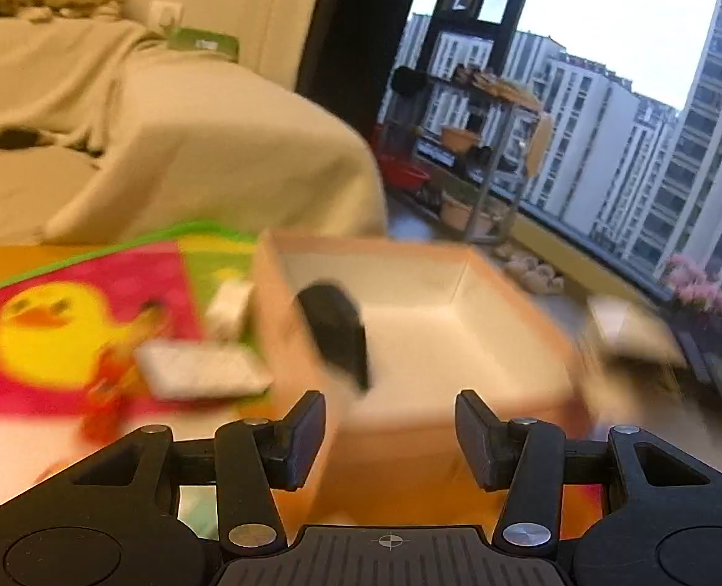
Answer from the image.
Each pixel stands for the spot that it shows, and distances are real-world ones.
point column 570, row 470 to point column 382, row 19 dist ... 102.9 centimeters.
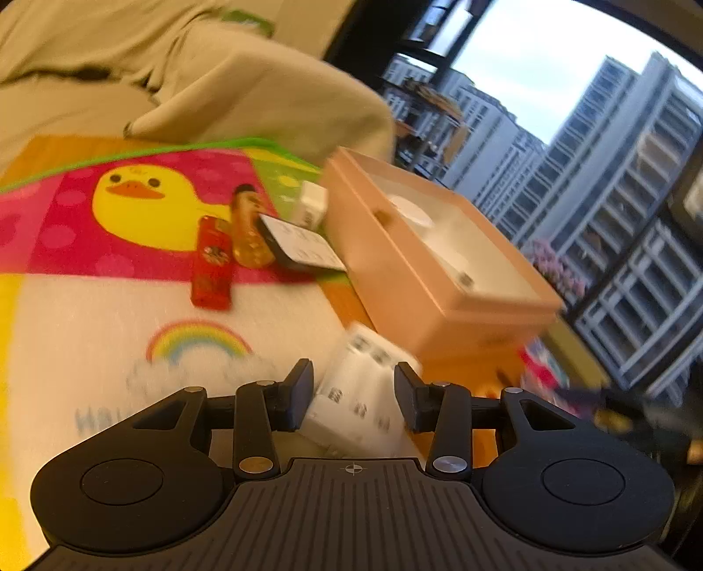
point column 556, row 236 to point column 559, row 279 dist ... 69.6 centimeters.
